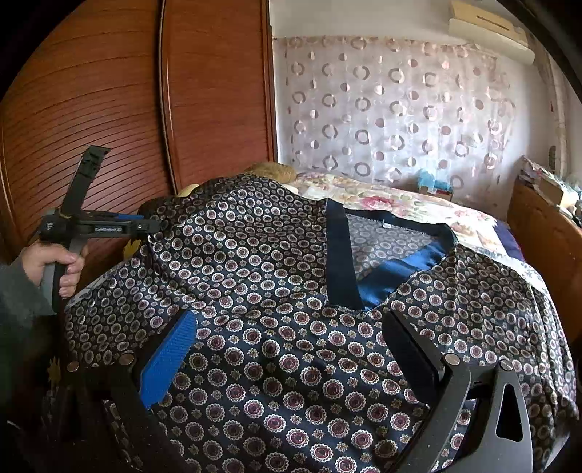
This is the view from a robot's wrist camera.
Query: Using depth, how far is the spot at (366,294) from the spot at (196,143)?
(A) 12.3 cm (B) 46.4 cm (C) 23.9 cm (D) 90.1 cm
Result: D
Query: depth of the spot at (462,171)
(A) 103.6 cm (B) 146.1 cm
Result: B
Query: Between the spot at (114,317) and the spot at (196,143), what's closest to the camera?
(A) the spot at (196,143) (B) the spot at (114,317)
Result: B
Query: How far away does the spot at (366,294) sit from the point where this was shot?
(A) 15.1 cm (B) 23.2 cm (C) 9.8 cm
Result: B
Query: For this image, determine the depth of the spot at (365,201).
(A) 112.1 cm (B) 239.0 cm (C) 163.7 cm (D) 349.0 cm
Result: A
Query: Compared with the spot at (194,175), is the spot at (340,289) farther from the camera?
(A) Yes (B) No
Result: B
